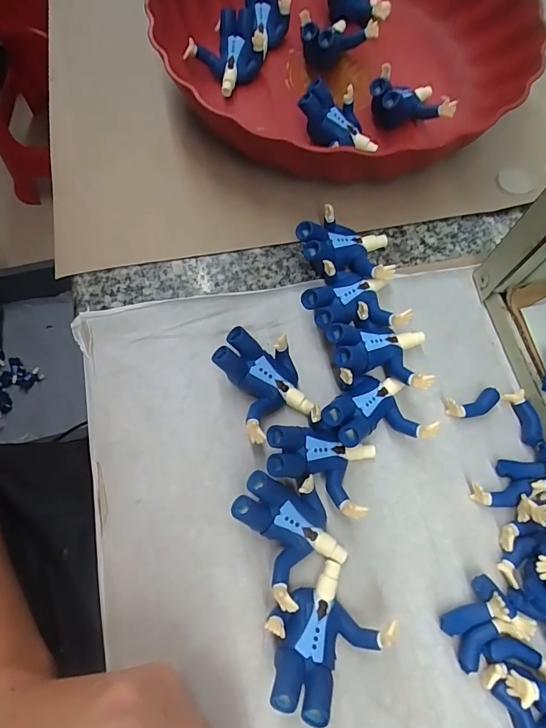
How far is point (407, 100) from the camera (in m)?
0.266
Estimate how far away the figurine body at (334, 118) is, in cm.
27.1
